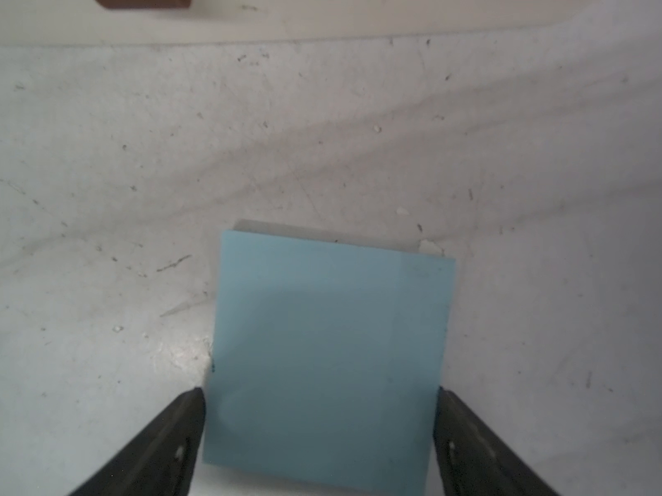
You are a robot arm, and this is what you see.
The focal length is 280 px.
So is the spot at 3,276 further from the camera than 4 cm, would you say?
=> Yes.
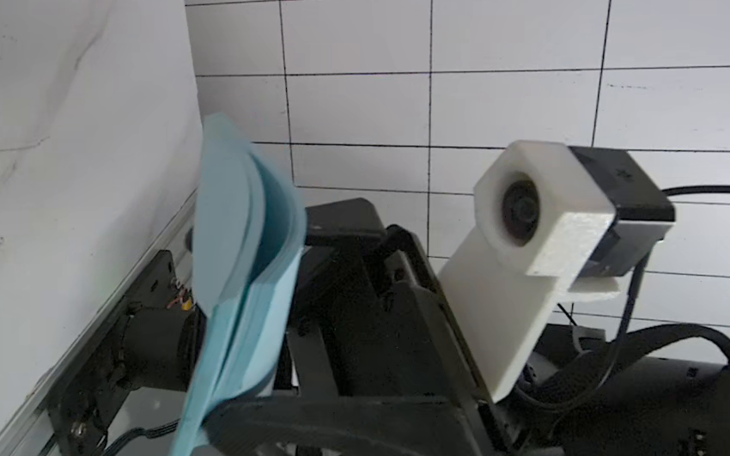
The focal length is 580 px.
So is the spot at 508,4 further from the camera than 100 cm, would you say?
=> No.
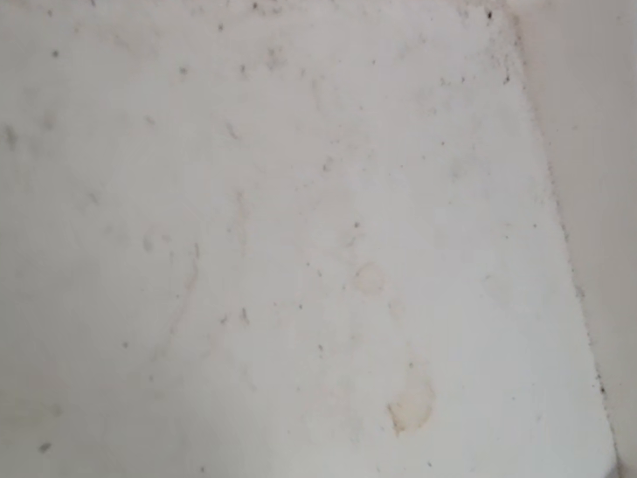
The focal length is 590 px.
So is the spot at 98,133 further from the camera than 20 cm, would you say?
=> No.
